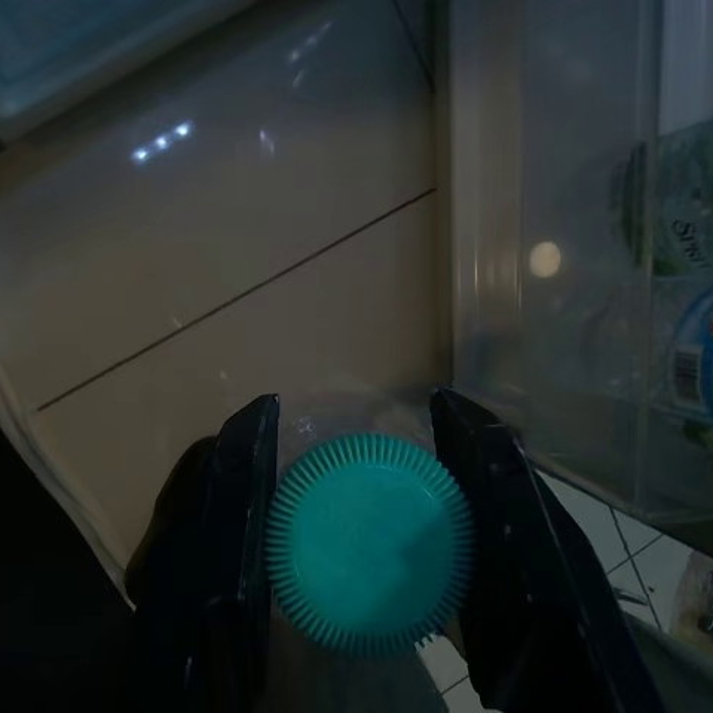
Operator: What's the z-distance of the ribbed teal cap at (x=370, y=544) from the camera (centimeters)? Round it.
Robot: The depth of the ribbed teal cap at (x=370, y=544) is 8 cm.
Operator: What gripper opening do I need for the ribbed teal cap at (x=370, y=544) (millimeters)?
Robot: The true width of the ribbed teal cap at (x=370, y=544) is 27 mm.
